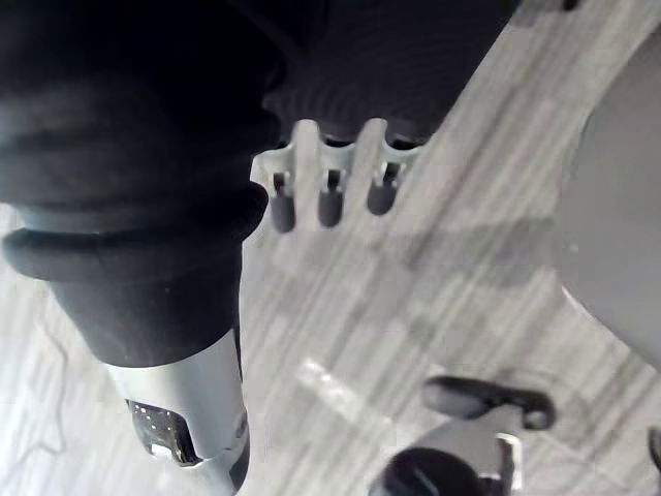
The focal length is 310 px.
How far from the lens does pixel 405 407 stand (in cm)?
57.6

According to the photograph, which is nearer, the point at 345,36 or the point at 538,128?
the point at 345,36

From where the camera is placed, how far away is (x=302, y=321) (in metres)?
0.681

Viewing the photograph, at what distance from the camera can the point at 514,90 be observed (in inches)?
20.19

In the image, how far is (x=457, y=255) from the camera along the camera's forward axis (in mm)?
544

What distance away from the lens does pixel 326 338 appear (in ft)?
2.141

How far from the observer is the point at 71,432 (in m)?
1.042

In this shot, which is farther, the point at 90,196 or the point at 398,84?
the point at 398,84

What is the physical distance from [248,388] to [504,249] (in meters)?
0.621

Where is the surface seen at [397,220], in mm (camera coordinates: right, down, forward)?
(146, -71, 591)

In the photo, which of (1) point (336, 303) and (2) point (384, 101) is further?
(1) point (336, 303)

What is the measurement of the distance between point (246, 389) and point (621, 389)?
698 mm

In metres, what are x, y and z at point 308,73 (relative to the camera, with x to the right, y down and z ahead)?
(-0.002, -0.038, 0.065)

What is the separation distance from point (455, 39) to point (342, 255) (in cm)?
57.7

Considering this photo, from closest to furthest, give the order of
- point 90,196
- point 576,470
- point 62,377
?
point 90,196 < point 576,470 < point 62,377

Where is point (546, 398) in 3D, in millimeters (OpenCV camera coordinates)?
(353, 219, 478)

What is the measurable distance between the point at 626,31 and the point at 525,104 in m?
0.170

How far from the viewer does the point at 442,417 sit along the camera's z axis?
1.785 ft

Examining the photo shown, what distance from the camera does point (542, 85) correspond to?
0.497 m

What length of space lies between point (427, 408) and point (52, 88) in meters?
0.638

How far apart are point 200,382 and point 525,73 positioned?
2.168 ft

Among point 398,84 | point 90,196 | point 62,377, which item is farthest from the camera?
point 62,377

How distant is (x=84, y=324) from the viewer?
5.6cm
